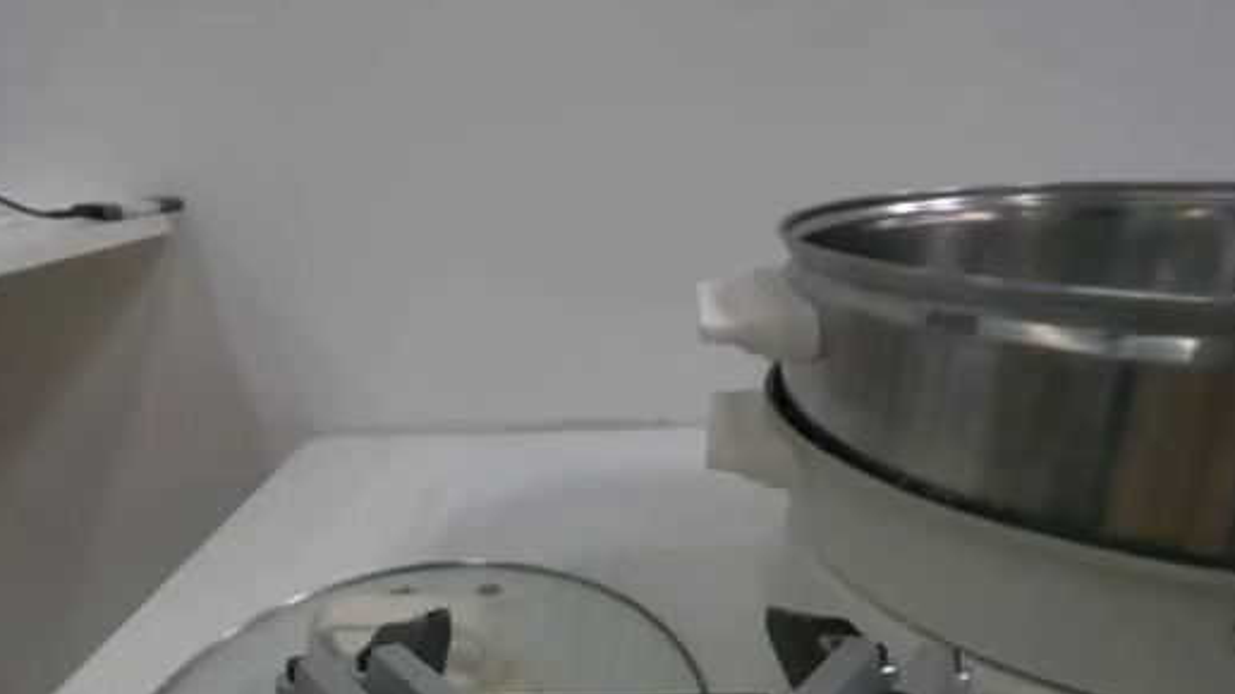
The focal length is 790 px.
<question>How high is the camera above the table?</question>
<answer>About 262 millimetres</answer>
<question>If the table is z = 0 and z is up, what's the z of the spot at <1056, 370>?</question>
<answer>About 190 millimetres</answer>
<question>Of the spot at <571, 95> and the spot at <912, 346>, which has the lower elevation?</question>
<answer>The spot at <912, 346></answer>
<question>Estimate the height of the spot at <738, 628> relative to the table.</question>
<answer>About 0 millimetres</answer>
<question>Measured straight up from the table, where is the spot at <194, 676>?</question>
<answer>About 0 millimetres</answer>
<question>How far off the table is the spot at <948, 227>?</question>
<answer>About 200 millimetres</answer>
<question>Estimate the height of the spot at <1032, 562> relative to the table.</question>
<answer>About 129 millimetres</answer>
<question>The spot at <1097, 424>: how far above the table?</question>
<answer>About 176 millimetres</answer>
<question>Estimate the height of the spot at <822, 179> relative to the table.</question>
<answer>About 210 millimetres</answer>
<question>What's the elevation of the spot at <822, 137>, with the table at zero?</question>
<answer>About 242 millimetres</answer>
